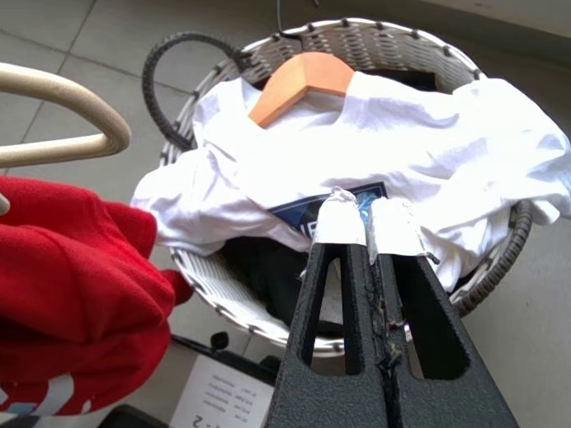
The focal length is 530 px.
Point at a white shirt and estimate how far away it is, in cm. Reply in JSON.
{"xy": [464, 152], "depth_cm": 48.4}
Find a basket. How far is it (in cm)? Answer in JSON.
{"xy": [375, 44], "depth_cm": 57.9}
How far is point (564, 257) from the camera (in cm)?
78.5
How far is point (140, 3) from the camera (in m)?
1.08
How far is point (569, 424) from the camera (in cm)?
72.6
